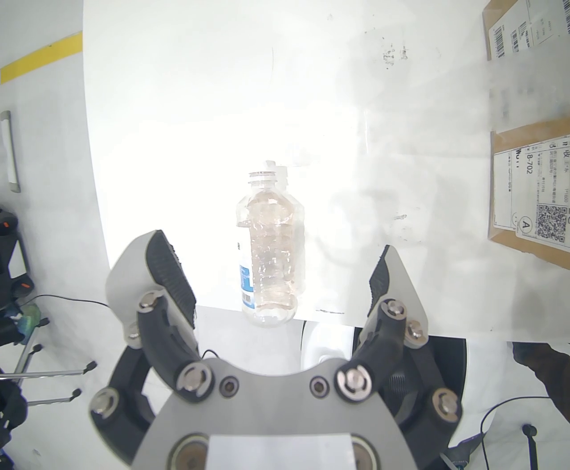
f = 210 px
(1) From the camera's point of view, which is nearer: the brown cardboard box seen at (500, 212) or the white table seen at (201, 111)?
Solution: The brown cardboard box.
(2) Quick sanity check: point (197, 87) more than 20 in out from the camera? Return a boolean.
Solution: False
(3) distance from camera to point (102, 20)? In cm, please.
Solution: Approximately 25.3 cm.
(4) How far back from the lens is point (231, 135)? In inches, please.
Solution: Approximately 10.1 in.
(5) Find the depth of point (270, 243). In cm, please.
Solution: Approximately 23.5 cm.
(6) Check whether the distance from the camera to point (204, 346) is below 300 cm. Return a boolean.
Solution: True
